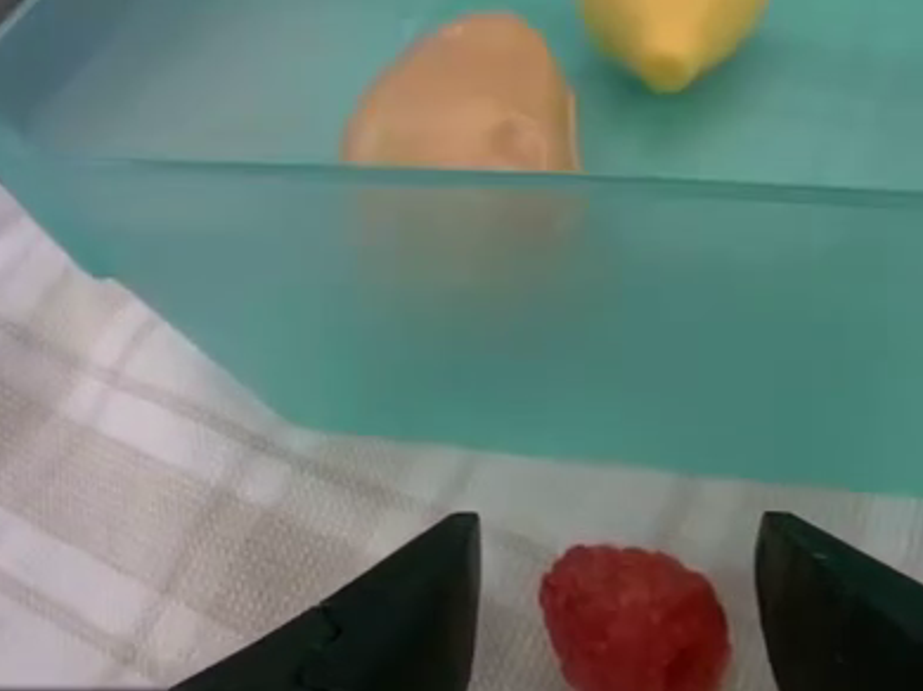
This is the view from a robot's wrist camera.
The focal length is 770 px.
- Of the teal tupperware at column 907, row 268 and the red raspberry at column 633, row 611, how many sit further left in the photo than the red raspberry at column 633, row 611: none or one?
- None
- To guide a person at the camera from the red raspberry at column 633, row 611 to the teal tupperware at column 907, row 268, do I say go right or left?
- Right
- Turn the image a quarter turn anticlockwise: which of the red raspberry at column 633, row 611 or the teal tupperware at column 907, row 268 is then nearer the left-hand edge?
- The teal tupperware
